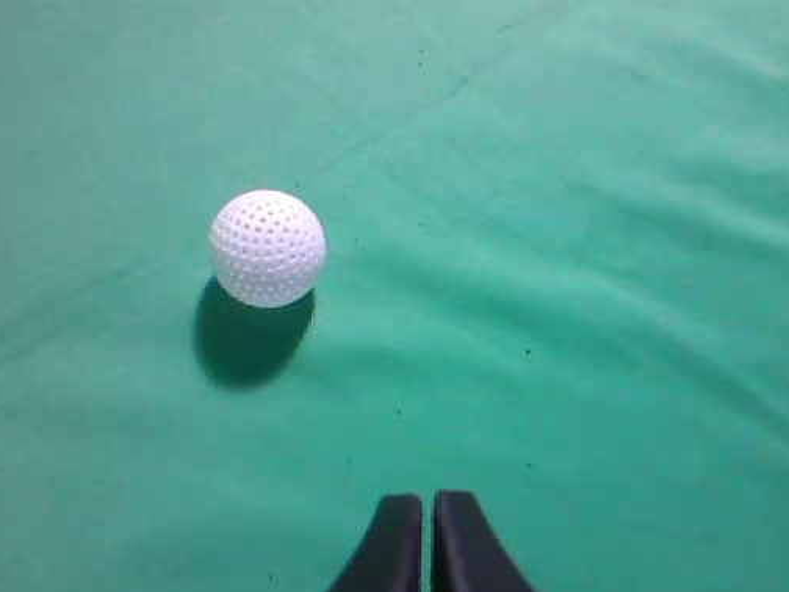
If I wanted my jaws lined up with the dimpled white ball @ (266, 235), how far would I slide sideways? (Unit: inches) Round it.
Best guess: 2 in to the left.
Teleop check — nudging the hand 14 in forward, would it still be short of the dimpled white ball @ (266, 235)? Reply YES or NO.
NO.
